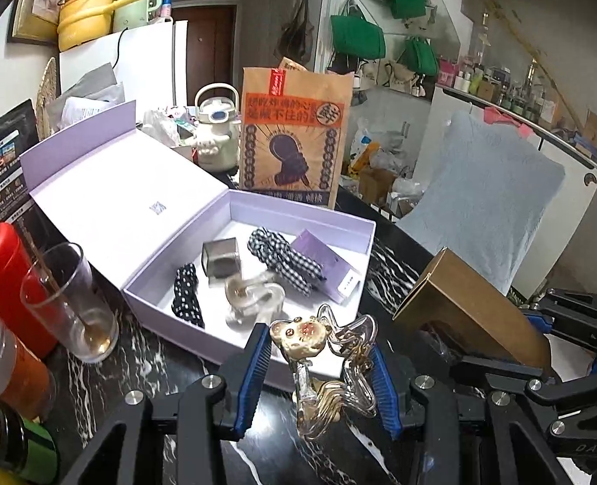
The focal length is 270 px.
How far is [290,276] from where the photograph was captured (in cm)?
27.8

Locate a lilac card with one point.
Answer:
(325, 263)

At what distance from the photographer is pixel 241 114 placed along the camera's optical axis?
327 mm

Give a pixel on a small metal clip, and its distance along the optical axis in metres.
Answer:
(221, 258), 0.299 metres

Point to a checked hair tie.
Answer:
(283, 261)

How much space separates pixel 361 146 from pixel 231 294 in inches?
80.88

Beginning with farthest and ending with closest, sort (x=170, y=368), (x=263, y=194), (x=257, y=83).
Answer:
1. (x=263, y=194)
2. (x=257, y=83)
3. (x=170, y=368)

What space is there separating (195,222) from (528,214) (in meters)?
0.865

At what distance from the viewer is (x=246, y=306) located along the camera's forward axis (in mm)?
246

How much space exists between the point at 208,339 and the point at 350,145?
2.232 m

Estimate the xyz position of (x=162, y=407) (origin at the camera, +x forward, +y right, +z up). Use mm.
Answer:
(65, -44, -51)

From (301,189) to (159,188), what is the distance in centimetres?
20.9

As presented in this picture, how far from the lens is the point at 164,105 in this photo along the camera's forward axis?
82.9 cm

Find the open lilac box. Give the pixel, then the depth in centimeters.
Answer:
(179,345), 24.1 centimeters

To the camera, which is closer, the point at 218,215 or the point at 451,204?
the point at 218,215

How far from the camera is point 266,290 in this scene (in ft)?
0.860

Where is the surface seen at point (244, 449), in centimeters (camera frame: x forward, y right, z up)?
(16.9, -4.9, -17.0)

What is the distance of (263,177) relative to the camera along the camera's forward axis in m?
0.391

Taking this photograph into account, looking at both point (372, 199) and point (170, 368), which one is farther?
point (372, 199)

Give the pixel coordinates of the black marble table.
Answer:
[99, 402]

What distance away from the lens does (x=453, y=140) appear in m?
0.737

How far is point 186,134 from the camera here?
694mm
